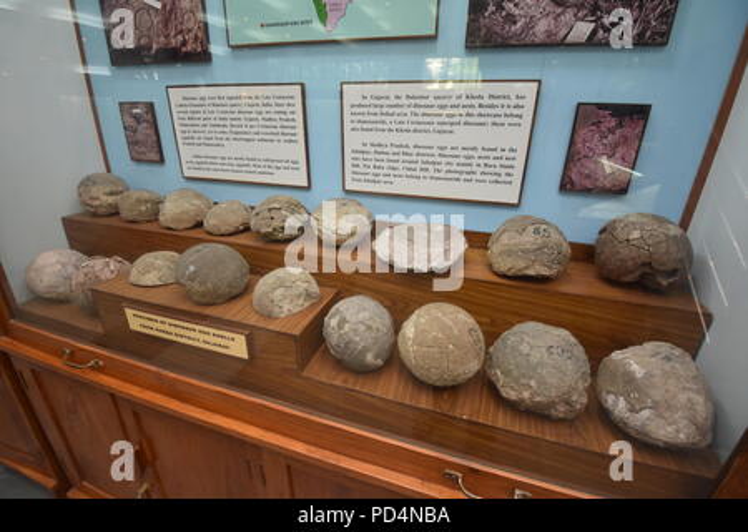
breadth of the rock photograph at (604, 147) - 175 mm.
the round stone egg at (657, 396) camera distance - 572 mm.
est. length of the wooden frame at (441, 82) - 385 mm.
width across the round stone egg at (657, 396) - 189 mm.
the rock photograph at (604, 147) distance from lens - 730 mm.
